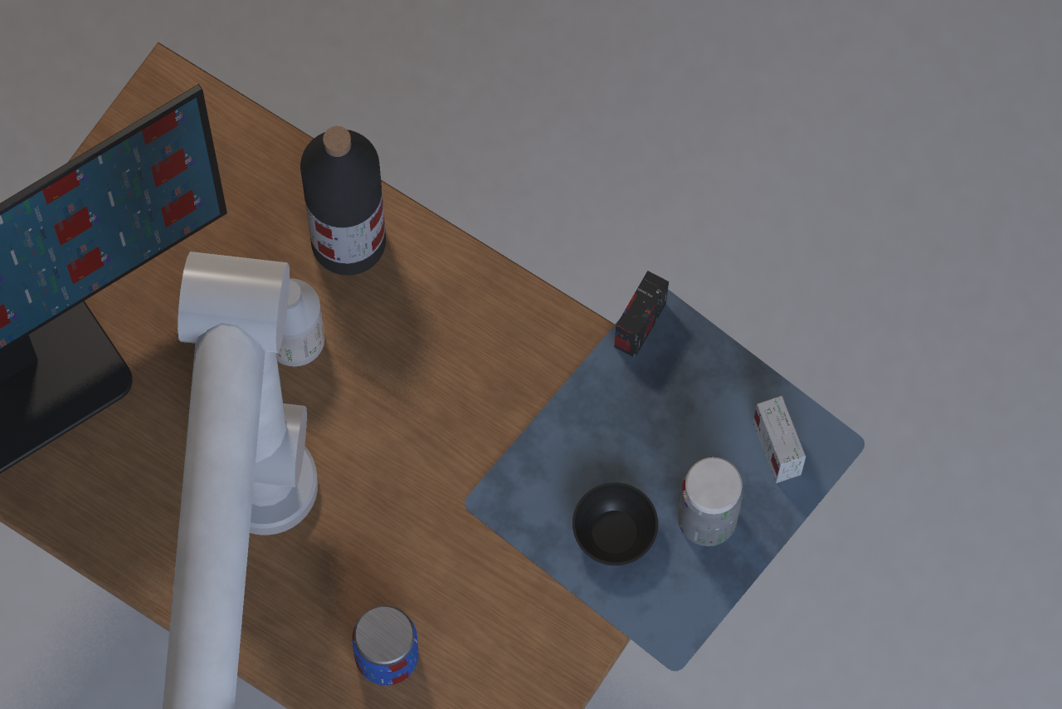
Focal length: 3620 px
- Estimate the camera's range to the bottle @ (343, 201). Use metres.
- approximately 4.00 m
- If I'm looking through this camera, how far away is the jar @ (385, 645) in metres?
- approximately 3.98 m
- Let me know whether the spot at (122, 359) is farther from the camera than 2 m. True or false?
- true
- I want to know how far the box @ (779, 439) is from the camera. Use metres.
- approximately 4.09 m
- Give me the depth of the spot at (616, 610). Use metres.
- approximately 4.09 m
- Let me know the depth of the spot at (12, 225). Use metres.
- approximately 3.78 m
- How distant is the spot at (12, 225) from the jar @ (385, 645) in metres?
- approximately 0.63 m
